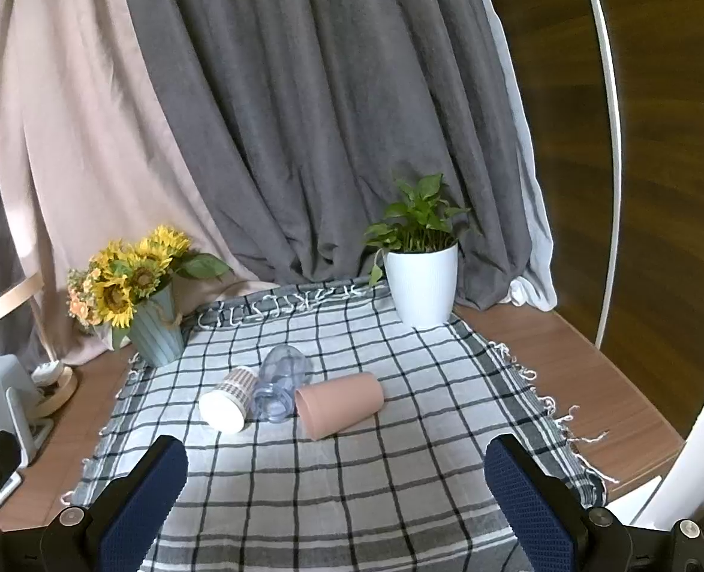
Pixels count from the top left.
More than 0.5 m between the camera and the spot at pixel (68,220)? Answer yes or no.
Yes.

